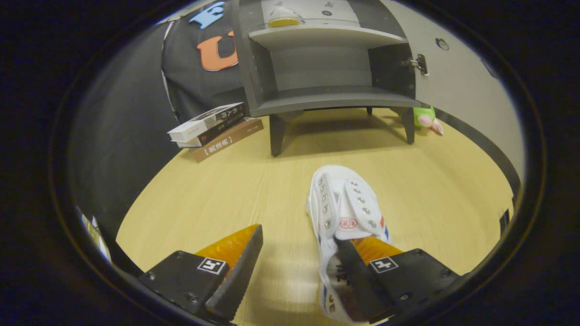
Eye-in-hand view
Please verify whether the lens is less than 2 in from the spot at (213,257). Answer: no
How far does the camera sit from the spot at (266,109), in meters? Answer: 0.210 m
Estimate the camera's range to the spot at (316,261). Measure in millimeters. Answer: 125 mm
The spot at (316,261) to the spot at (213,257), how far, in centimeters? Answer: 10.4 cm
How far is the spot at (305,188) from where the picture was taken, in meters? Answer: 0.227 m
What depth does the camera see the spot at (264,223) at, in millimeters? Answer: 181 mm
